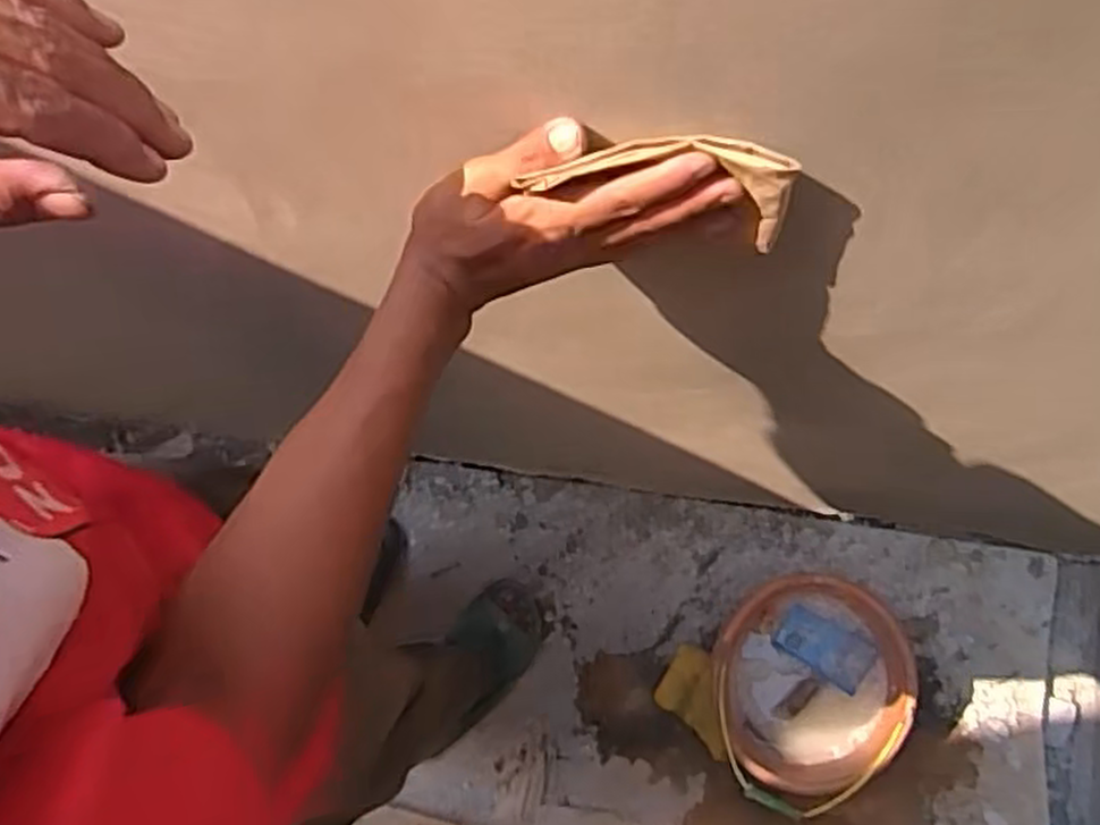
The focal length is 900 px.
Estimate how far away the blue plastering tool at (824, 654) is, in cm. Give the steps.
Opposite edges: (778, 616), (868, 676)
Real size across the view ≈ 15.8 cm
Size in the image = √((868 - 778)² + (676 - 616)²) = 108 px
Depth = focal length · real size / size in the image = 900 · 15.8 / 108 = 131.7 cm
